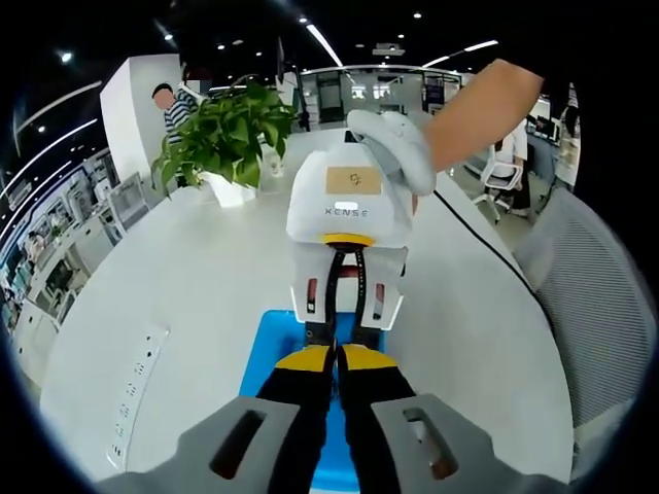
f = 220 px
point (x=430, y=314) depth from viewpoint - 9.6 inches
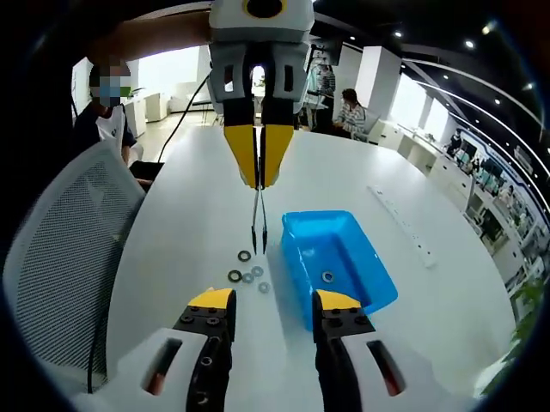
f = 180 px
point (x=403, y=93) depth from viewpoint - 118.4 inches
